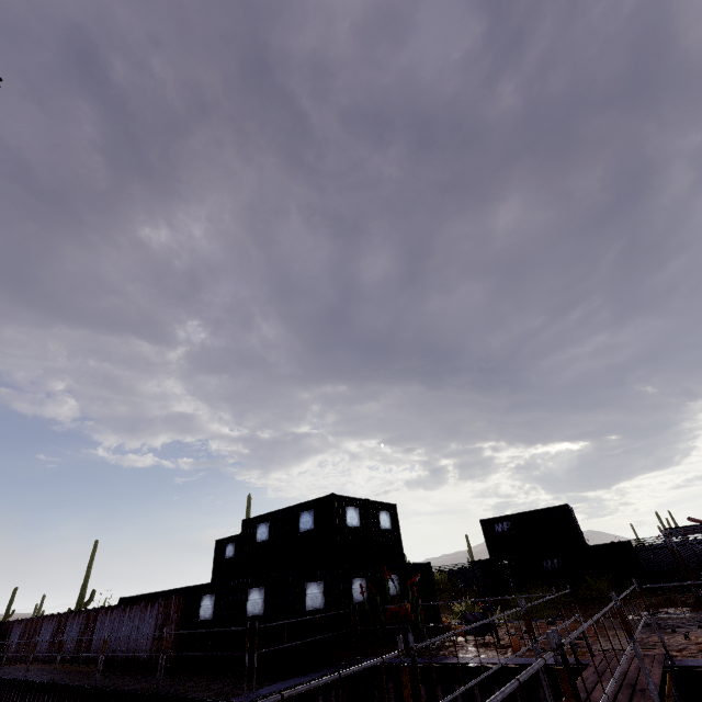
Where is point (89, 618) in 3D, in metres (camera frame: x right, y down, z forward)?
(-13.71, 13.99, 18.39)

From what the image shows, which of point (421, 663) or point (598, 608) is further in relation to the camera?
point (598, 608)

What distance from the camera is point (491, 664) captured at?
8750 mm

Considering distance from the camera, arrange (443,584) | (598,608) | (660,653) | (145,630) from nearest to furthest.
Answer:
(660,653)
(145,630)
(598,608)
(443,584)

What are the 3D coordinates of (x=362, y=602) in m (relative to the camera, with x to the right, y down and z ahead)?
(0.44, 9.64, 13.45)

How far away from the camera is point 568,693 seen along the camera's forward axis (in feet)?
8.74

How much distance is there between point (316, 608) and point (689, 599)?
18.5 m

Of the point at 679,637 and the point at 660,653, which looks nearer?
the point at 660,653

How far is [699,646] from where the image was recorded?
7.81 meters

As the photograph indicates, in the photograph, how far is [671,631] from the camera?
31.5 ft

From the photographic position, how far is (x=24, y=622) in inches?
934

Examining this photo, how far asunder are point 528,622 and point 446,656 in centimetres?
572

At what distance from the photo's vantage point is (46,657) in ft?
64.7

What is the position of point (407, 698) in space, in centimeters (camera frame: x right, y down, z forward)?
(53, 328, 332)

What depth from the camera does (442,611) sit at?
22922 millimetres

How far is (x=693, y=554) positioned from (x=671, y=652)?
19911 millimetres

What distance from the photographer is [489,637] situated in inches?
484

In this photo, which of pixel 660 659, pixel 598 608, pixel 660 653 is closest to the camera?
pixel 660 659

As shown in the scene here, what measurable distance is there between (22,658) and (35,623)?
175 centimetres

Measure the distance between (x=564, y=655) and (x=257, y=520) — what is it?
16306 millimetres

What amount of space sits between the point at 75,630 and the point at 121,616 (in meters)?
5.25

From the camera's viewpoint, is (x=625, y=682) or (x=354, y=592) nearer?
(x=625, y=682)

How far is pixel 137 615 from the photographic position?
1575 cm
